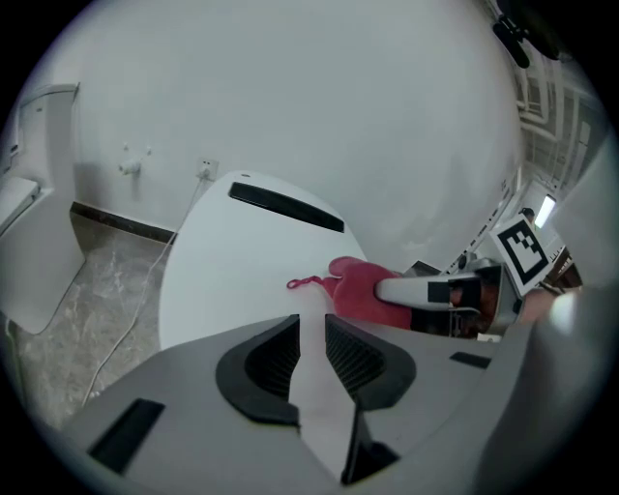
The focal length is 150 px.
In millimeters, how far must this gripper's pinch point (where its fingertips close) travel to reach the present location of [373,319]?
77

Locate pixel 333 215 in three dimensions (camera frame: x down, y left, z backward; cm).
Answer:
(-8.7, -6.3, -39.0)

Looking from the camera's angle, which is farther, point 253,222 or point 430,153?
point 430,153

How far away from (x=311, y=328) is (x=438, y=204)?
116.1cm

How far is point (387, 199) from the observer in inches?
27.69

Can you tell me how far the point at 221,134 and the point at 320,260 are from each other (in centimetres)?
55.0

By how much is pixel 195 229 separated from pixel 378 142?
706mm

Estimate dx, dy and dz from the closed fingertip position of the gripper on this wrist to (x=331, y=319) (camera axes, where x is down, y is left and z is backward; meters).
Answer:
(0.002, -0.008, 0.006)

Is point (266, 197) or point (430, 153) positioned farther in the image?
point (430, 153)

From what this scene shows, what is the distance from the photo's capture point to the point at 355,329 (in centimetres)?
8.5

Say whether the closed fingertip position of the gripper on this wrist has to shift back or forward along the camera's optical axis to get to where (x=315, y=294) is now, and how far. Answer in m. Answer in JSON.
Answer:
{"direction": "forward", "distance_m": 0.110}

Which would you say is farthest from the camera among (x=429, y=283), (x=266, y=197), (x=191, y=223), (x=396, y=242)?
(x=396, y=242)

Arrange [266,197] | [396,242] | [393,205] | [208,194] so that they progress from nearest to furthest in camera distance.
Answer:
[208,194], [266,197], [393,205], [396,242]

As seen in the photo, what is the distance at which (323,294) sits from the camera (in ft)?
0.746

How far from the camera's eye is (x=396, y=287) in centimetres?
13.6

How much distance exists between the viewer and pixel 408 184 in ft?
2.181

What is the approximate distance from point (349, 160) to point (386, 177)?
0.220 meters

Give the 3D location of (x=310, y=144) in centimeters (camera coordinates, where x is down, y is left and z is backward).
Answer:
(-38.7, -0.4, -48.3)

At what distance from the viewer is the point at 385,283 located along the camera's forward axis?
0.149m

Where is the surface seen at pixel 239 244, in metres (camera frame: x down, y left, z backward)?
(-0.004, 0.105, -0.204)

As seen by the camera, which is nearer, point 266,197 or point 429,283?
point 429,283

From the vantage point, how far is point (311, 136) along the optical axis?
1.529ft

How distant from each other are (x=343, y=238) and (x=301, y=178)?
1.115ft

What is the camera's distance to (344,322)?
97 mm

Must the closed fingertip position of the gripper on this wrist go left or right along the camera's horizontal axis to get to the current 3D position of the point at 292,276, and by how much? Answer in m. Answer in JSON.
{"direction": "left", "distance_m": 0.035}

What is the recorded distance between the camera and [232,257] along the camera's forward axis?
18.5cm

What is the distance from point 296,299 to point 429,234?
1.270 m
